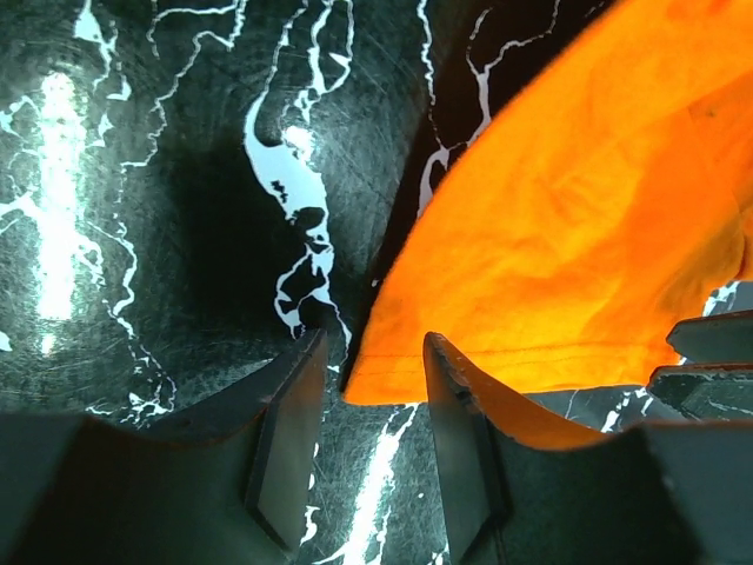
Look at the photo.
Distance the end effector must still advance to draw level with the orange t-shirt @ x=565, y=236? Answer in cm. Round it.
I'd say 4 cm.
